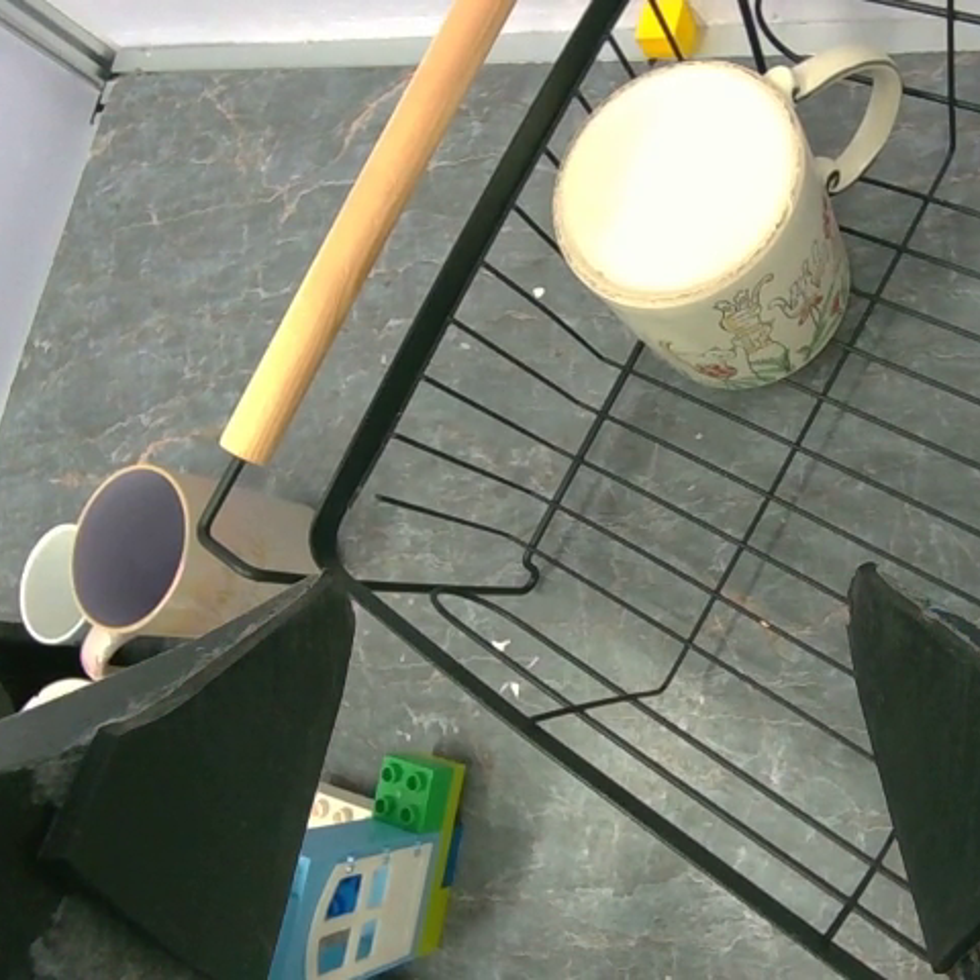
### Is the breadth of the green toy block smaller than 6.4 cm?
Yes.

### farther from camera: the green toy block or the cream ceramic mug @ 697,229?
green toy block

